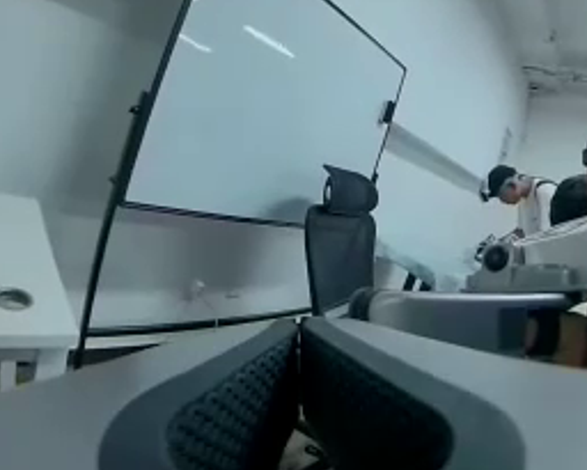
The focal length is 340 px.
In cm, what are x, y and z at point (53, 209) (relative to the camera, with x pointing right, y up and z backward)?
(-83.8, 5.4, -108.4)

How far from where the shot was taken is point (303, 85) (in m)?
1.25

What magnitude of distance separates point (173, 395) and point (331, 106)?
1.46m

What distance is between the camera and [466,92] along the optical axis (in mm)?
2810

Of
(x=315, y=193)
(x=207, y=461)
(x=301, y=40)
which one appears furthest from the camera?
(x=315, y=193)

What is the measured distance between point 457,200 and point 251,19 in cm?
313.3

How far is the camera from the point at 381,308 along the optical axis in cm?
14.2

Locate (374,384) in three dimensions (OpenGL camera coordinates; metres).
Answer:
(0.019, -0.036, -0.082)

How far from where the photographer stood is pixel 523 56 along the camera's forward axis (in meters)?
3.75

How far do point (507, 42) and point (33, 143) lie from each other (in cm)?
468.1

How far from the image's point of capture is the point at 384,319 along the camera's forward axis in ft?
0.46

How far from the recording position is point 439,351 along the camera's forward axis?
8.7 centimetres

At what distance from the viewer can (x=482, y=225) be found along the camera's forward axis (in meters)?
4.50

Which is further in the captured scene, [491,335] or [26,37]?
[26,37]

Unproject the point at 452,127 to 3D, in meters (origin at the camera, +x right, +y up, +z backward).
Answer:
(1.419, 0.906, -2.789)

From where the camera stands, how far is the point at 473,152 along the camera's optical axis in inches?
131.08

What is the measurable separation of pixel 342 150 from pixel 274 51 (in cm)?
60.5

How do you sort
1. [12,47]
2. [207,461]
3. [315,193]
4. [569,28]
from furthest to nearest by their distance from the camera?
[569,28]
[315,193]
[12,47]
[207,461]

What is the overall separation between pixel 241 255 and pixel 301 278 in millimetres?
541

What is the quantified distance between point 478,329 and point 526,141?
19.850 feet

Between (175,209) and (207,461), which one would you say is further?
(175,209)

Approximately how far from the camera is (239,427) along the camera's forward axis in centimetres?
8.7
